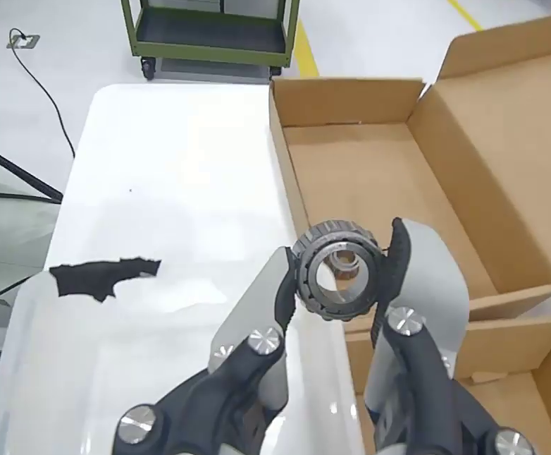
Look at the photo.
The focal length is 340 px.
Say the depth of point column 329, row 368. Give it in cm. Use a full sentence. The estimated depth of point column 329, row 368 from the camera is 21.3 cm.
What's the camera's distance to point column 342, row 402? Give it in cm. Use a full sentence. The distance from the camera to point column 342, row 402 is 18.4 cm.
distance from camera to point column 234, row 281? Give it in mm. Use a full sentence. Measured from the camera, point column 234, row 281 is 332 mm away.
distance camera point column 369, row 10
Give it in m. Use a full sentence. Measured from the camera, point column 369, row 10 is 2.107 m away.
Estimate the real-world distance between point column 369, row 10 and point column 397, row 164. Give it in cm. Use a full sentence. A string stretched from point column 369, row 10 to point column 397, row 164 would measure 215.7 cm.
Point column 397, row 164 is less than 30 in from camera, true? Yes
